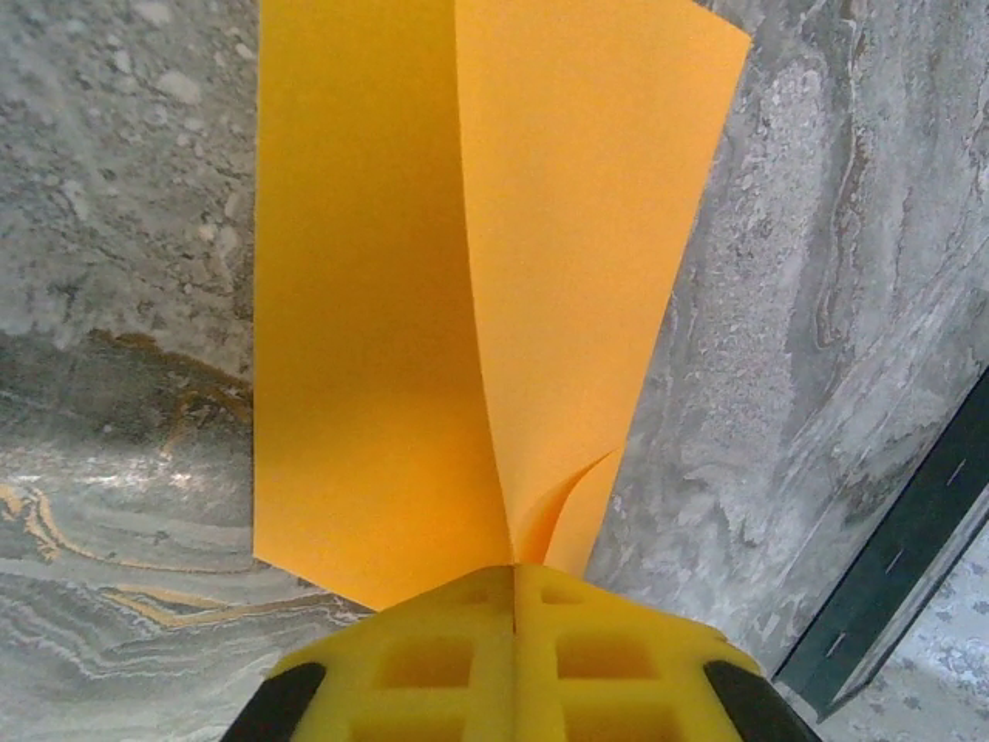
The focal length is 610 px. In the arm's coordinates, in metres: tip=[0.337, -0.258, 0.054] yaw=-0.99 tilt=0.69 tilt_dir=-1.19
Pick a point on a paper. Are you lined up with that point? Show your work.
Paper: pixel (482, 169)
Going straight down, the gripper lands at: (400, 484)
Error right in the picture: about 0.023 m
Error up in the picture: about 0.055 m
Picture right, in the arm's axes = (cos(yaw), sin(yaw)) = (cos(-0.99), sin(-0.99)) = (0.549, -0.836)
Picture up, in the arm's axes = (-sin(yaw), cos(yaw)) = (0.836, 0.549)
Move = error right * picture right + error up * picture up = 0.023 * (0.549, -0.836) + 0.055 * (0.836, 0.549) = (0.059, 0.011) m
Target = tip + move = (0.337, -0.258) + (0.059, 0.011) = (0.396, -0.247) m
Distance to move = sqrt(0.059^2 + 0.011^2) = 0.060 m
Lined up (within 0.02 m)? 0.060 >= 0.02, so no
